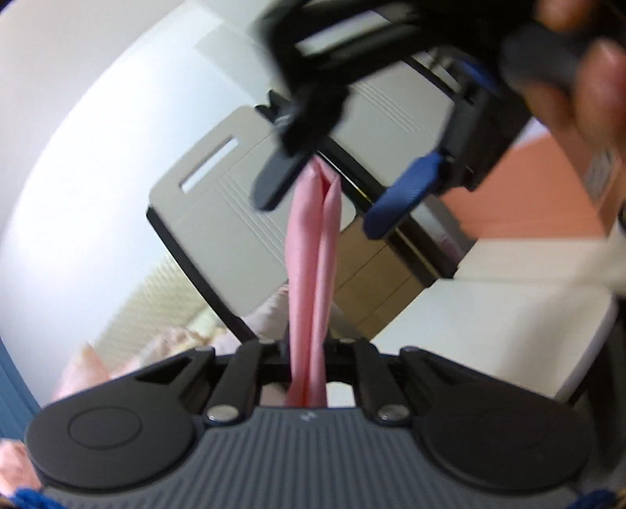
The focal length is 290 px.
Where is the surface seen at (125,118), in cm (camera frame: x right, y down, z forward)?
(-116.2, -90.1, 138.4)

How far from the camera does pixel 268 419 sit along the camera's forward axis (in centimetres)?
5.8

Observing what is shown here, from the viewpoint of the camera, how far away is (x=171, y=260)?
132.9cm

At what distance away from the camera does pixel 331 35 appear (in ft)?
2.07

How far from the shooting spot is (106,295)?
4.663ft

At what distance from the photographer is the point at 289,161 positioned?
0.362ft

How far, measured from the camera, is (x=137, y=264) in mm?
1400

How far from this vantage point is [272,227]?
50.8 cm

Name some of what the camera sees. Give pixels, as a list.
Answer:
- pink shopping bag (310, 255)

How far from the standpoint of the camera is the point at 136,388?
63 mm

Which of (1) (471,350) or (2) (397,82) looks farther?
(2) (397,82)

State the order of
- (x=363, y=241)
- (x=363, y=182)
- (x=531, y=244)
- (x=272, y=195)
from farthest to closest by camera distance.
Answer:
1. (x=363, y=241)
2. (x=363, y=182)
3. (x=531, y=244)
4. (x=272, y=195)

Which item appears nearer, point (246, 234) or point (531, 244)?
point (531, 244)

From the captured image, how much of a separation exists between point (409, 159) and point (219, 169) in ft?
1.17

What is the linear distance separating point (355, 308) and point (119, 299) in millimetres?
1344

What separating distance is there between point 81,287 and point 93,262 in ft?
0.69

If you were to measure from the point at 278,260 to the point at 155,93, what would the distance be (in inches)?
62.89

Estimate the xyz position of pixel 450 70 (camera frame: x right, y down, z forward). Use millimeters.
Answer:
(398, -545, 624)
